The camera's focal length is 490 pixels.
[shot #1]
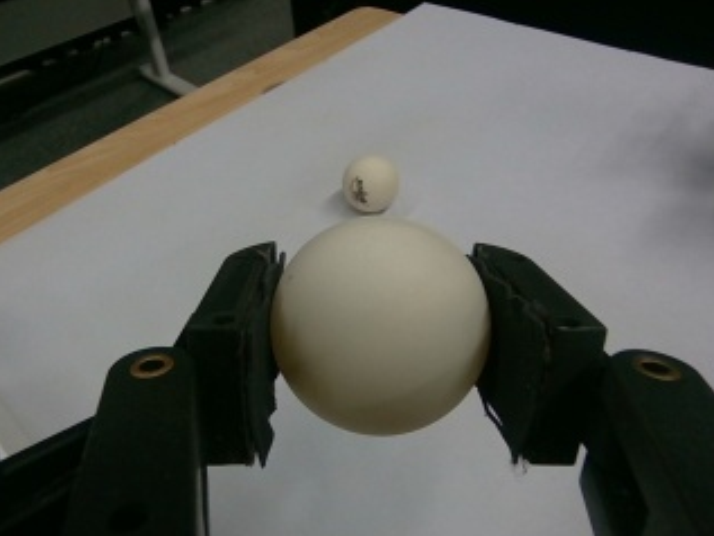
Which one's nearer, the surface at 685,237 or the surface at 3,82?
the surface at 685,237

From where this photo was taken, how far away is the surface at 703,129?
0.43 m

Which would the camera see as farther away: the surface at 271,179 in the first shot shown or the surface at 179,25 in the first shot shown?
the surface at 179,25 in the first shot shown

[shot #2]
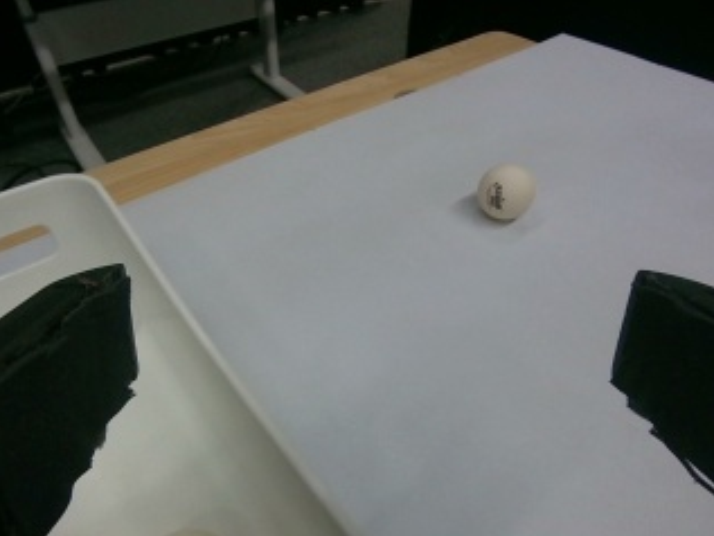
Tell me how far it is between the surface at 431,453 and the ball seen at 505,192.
0.19 m

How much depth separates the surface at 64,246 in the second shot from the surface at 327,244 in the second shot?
0.09 m

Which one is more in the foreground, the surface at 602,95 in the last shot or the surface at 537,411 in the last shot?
the surface at 537,411 in the last shot

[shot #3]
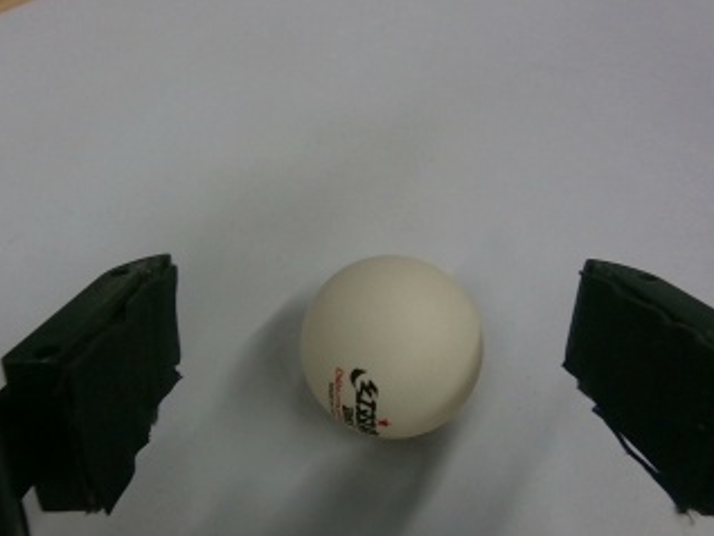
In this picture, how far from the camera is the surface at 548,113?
0.19 m

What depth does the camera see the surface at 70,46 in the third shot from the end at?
1.86 m

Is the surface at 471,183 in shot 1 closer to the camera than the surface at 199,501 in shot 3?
no

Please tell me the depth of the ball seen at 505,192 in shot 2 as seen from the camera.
0.35 m

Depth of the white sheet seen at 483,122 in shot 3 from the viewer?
0.18 m

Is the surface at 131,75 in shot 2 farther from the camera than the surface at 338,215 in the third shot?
yes

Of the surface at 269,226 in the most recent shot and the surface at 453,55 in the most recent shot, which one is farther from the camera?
the surface at 453,55 in the most recent shot

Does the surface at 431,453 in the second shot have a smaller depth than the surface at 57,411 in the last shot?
no

